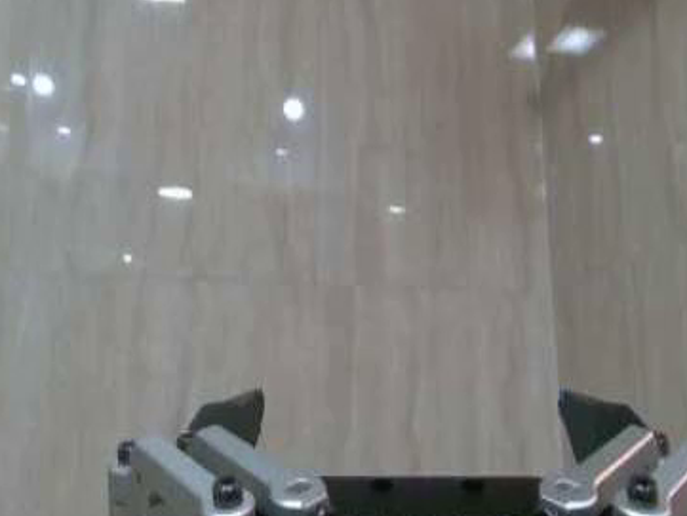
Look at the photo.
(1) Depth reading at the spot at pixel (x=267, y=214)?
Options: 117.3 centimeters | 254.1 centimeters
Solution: 117.3 centimeters
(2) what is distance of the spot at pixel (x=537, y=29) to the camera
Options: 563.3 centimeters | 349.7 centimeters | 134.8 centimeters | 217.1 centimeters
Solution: 134.8 centimeters
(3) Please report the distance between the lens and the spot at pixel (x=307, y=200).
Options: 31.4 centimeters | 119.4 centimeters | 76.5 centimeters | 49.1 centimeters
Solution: 119.4 centimeters
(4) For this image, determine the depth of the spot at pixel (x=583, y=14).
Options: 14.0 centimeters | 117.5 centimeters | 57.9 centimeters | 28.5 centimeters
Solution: 117.5 centimeters
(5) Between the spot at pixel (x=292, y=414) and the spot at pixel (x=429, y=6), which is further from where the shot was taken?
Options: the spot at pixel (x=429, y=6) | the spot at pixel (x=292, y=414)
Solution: the spot at pixel (x=429, y=6)
